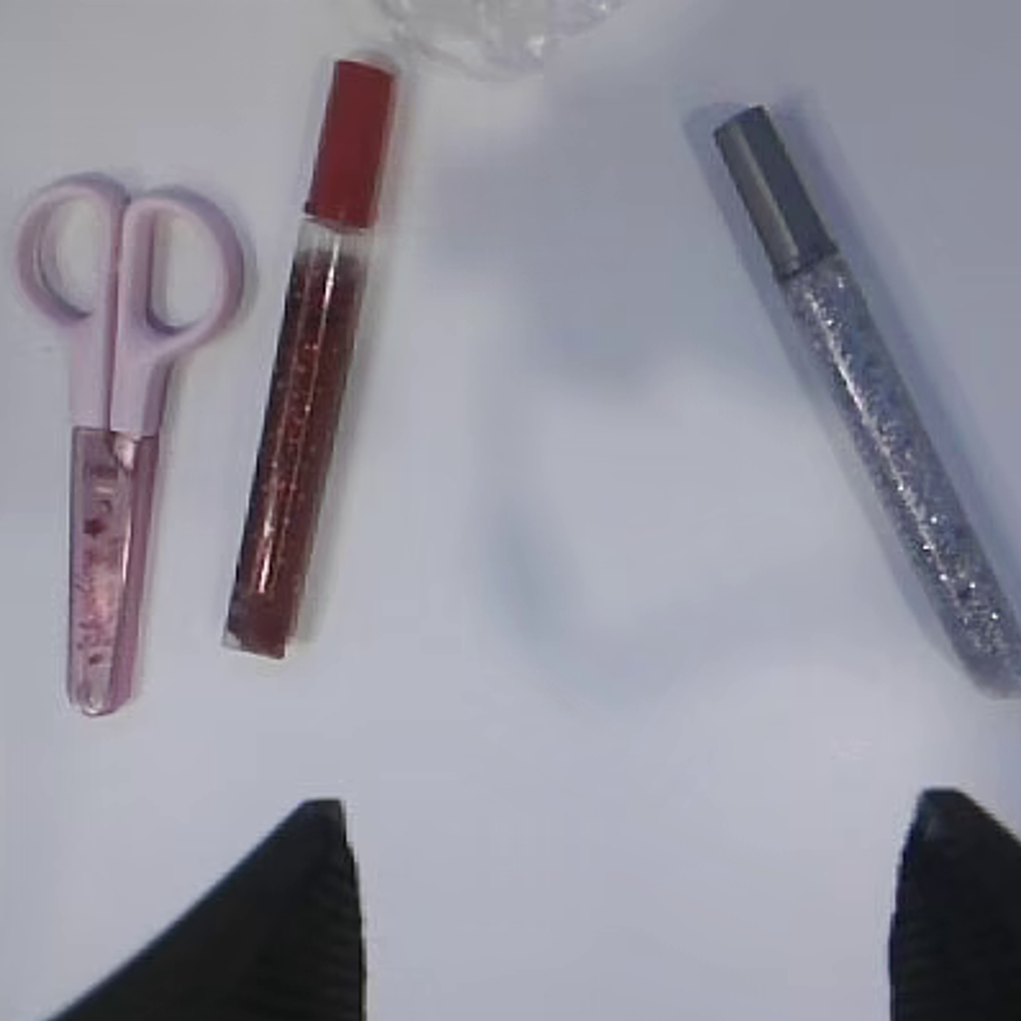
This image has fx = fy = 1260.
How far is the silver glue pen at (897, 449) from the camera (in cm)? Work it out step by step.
Real span ≈ 12.8 cm
Edges: (737, 115), (1013, 691)
Span in the image = √((1013 − 737)² + (691 − 115)²) = 639 px
Depth = focal length × real span ÷ span in the image = 1260 × 12.8 ÷ 639 = 25.2 cm
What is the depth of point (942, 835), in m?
0.107
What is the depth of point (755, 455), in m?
0.269
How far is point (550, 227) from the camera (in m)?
0.268
